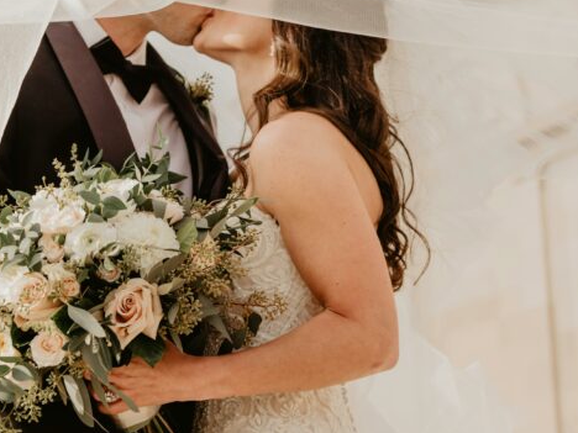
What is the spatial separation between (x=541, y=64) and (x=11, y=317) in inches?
71.3

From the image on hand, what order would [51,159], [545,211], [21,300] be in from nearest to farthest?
[21,300], [51,159], [545,211]

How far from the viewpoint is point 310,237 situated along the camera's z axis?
2.80 metres

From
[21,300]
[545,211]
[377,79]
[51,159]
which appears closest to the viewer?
[21,300]

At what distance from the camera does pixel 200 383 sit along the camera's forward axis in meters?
2.62

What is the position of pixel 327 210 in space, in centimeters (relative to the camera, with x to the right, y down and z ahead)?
(9, -2, 279)

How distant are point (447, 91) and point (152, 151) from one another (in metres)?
1.23

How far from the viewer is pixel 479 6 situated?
3281 mm

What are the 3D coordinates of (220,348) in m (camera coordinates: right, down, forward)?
(-0.17, 0.32, 2.81)

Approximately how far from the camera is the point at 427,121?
3677mm

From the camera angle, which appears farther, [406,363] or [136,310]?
[406,363]

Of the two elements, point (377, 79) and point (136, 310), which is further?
point (377, 79)

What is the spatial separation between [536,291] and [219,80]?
11.8 m

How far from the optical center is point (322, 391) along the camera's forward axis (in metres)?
2.91

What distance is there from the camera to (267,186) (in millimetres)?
2825

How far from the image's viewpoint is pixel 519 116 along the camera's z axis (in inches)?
148

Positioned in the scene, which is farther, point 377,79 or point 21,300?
point 377,79

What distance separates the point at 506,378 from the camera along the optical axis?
15103 millimetres

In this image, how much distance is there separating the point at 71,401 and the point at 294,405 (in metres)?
0.55

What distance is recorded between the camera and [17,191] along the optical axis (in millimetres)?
2682

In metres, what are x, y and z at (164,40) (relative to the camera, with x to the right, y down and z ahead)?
(-0.39, -0.55, 3.60)

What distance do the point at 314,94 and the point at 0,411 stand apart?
117 centimetres

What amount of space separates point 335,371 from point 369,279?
0.24 meters
